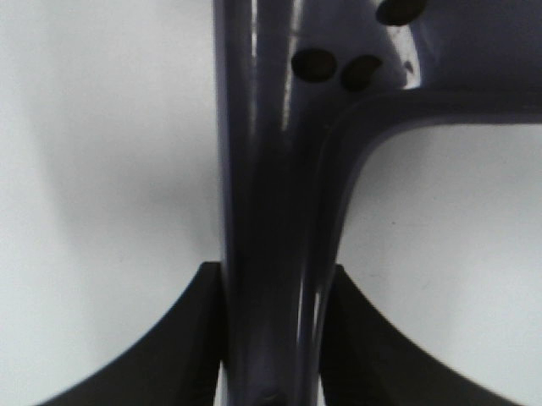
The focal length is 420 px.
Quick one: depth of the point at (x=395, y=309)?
Roughly 148 millimeters.
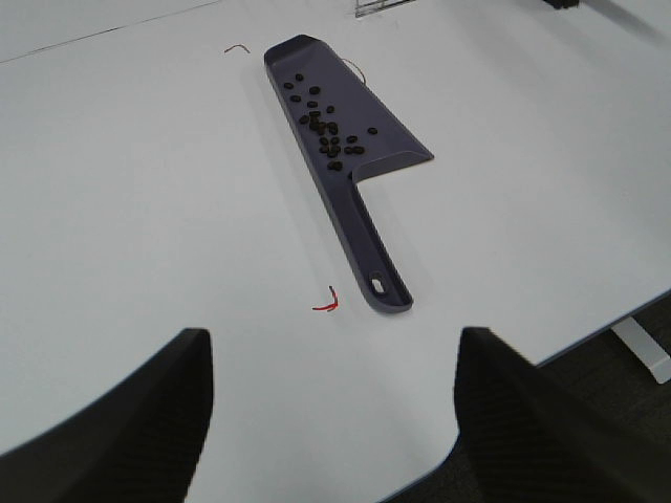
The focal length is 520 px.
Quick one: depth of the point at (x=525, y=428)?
Roughly 85 millimeters.
